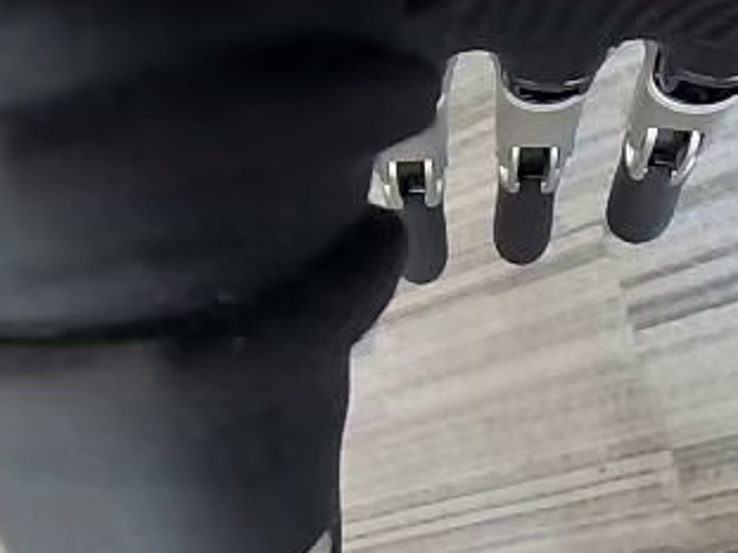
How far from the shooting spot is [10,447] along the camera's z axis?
5.6 centimetres

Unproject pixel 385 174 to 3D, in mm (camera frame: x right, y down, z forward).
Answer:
(4, -21, 150)

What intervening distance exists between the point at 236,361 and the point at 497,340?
1.815 feet

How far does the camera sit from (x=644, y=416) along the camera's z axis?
52.7 cm

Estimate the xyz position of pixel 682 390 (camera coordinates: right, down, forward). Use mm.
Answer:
(237, 87, 518)

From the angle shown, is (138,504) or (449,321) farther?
(449,321)

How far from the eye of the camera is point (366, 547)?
61.9 cm

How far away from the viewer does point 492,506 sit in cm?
57.1

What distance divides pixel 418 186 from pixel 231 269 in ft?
0.325

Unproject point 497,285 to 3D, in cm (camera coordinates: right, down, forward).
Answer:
(11.1, 0.9, 60.3)

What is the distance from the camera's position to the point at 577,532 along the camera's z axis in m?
0.536

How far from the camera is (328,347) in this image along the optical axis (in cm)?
6.3

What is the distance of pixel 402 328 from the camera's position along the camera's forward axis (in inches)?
25.17

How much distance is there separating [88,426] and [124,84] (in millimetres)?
25

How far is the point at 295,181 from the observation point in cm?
5.6

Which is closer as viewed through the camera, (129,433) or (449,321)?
(129,433)

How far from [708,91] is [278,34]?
0.105 meters

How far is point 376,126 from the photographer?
2.42 inches

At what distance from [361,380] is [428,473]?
104mm

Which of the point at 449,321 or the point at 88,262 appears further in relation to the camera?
the point at 449,321

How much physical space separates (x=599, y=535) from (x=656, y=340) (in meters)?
0.156
